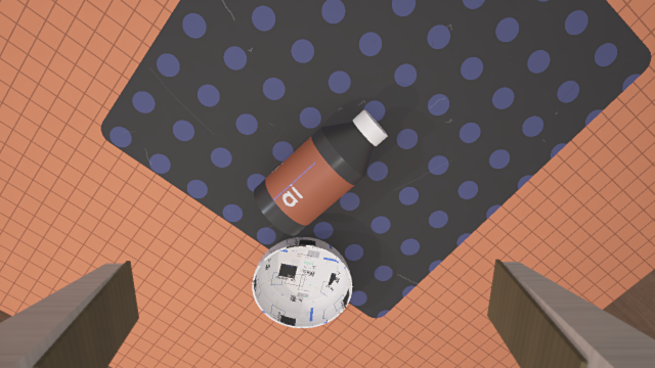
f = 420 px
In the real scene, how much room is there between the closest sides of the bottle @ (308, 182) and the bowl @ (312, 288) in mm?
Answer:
9 millimetres.
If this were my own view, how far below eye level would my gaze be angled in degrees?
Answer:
68 deg.
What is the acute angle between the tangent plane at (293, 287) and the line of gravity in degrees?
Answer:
90 deg.
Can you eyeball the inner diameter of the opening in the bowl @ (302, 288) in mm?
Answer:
93 millimetres.
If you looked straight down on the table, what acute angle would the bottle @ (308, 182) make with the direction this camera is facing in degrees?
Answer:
50 deg.
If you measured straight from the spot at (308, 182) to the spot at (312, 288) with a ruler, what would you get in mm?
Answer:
148 millimetres.
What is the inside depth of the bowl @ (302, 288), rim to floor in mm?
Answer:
32 millimetres.
